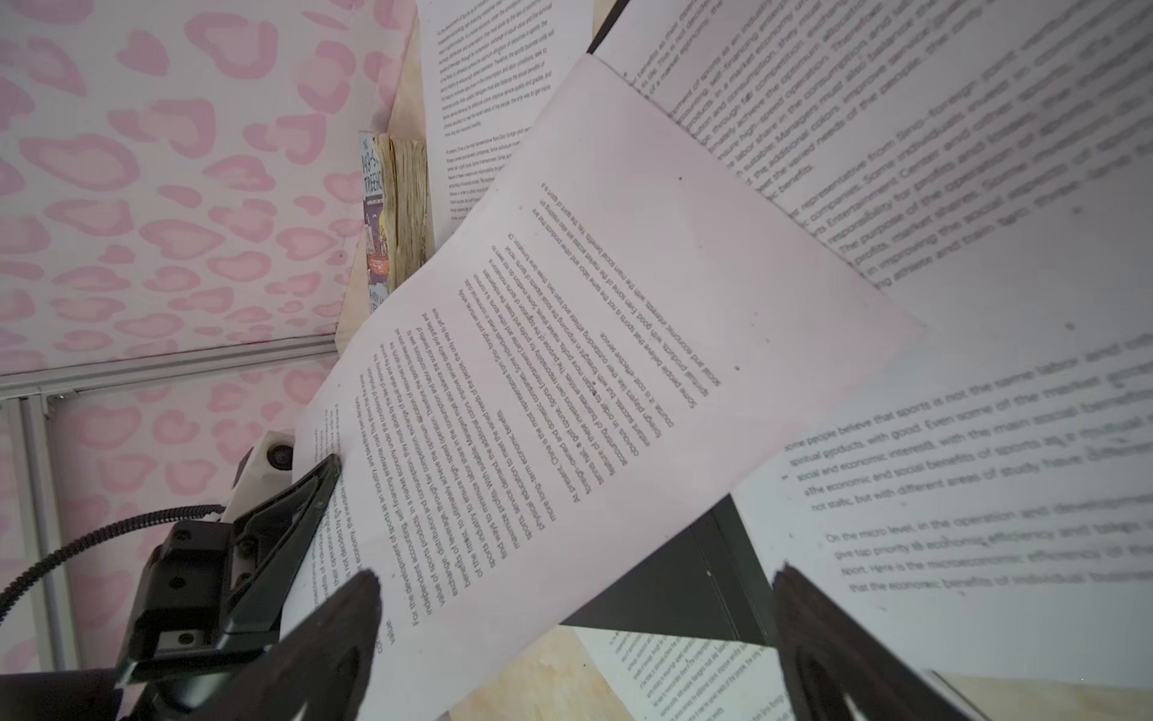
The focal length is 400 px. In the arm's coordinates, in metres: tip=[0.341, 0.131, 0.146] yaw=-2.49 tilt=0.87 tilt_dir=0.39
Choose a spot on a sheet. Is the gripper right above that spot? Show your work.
Sheet: pixel (630, 331)
Spot straight below the gripper: (787, 431)
Gap right in the image ≈ -0.069 m
Gap up in the image ≈ 0.034 m
Image right, in the arm's axes = (cos(yaw), sin(yaw)) = (cos(-2.49), sin(-2.49)) = (-0.795, -0.606)
Image up, in the arm's axes = (-sin(yaw), cos(yaw)) = (0.606, -0.795)
Move = gap right * image right + gap up * image up = -0.069 * (-0.795, -0.606) + 0.034 * (0.606, -0.795) = (0.075, 0.015) m
New position = tip + move = (0.341, 0.131) + (0.075, 0.015) = (0.416, 0.146) m
Distance to move = sqrt(0.075^2 + 0.015^2) = 0.076 m
Lined up (within 0.02 m)? 0.076 >= 0.02, so no
